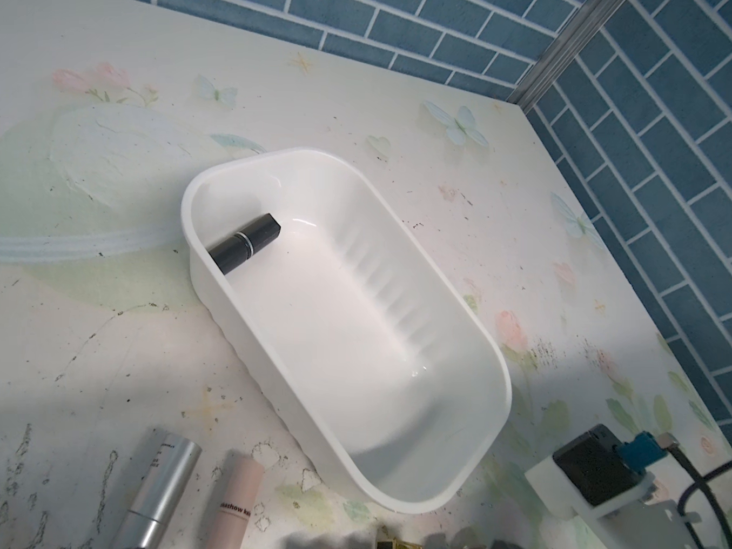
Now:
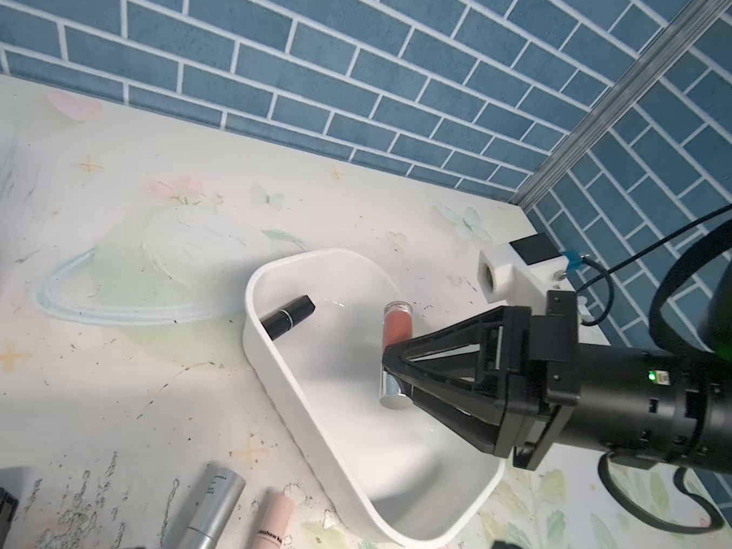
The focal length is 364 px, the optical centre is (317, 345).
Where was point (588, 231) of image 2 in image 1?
[596, 130]
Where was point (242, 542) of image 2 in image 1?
[203, 518]
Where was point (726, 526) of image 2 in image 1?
[725, 443]
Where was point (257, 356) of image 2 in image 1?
[208, 293]
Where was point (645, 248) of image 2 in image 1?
[660, 145]
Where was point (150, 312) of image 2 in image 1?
[65, 243]
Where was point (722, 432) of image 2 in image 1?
moved
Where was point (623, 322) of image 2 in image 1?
[630, 235]
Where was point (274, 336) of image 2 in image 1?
[227, 267]
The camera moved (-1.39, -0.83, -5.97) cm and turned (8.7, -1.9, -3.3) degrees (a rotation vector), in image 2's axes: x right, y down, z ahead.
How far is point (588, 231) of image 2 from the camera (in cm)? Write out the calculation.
In image 1: (596, 130)
Lens distortion: small, but non-square pixels can throw off triangulation
Depth by eye ~ 68.5 cm
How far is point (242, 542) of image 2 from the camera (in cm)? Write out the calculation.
In image 1: (203, 518)
Lens distortion: small, but non-square pixels can throw off triangulation
Depth by eye ~ 26.7 cm
